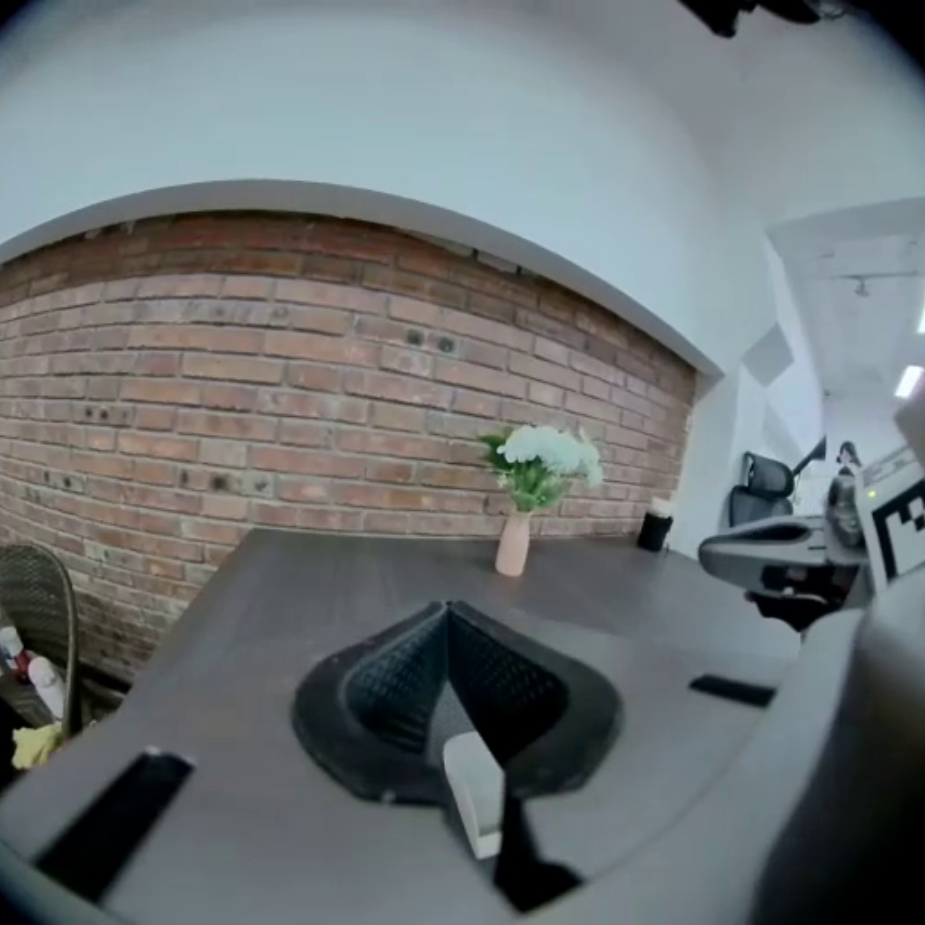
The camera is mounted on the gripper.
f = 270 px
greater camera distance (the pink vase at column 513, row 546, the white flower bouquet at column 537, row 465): the pink vase
